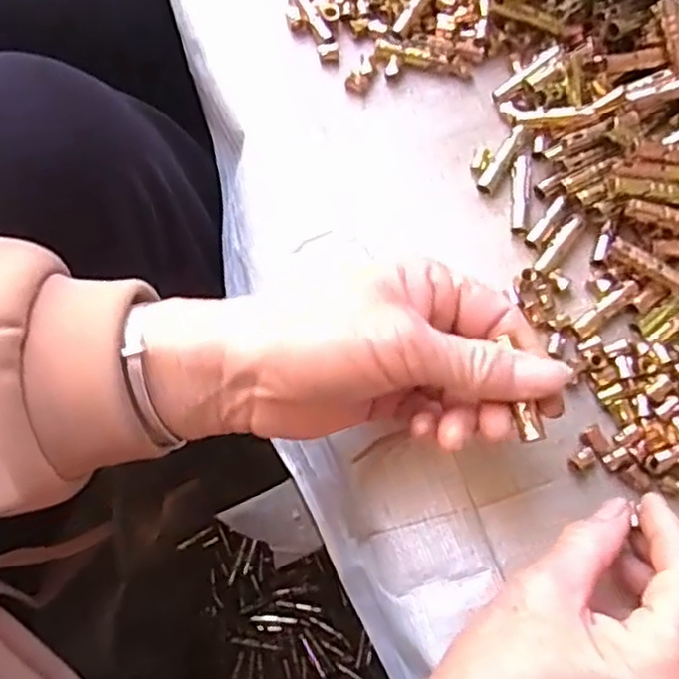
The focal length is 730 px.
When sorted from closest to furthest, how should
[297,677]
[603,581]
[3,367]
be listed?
1. [3,367]
2. [603,581]
3. [297,677]

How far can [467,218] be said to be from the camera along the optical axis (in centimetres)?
36.1

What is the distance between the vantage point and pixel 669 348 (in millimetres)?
335

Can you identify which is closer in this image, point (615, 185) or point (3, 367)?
point (3, 367)

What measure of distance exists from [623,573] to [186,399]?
19.0 cm

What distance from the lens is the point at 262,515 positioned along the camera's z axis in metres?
0.368

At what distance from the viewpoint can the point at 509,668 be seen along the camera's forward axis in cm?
25.6

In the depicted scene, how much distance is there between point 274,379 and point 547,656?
0.136 metres

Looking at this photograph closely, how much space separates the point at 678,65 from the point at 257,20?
215 mm

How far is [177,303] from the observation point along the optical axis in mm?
281

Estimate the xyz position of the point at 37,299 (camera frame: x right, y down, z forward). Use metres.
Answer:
(-0.116, -0.015, 0.279)

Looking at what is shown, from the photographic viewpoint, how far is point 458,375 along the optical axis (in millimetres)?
263

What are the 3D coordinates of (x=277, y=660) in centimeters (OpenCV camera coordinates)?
(-5.2, 26.8, 60.6)

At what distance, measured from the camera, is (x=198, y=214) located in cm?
39.4

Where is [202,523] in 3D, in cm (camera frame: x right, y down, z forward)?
(-12.3, 16.5, 65.3)

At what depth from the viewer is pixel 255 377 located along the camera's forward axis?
26.6 centimetres

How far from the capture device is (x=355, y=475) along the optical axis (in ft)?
1.112

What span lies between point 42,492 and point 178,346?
0.082 meters

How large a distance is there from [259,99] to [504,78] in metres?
0.129

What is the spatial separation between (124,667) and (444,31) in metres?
0.457

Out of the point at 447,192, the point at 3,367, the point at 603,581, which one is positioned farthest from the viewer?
the point at 447,192

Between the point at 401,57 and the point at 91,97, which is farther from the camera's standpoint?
the point at 401,57
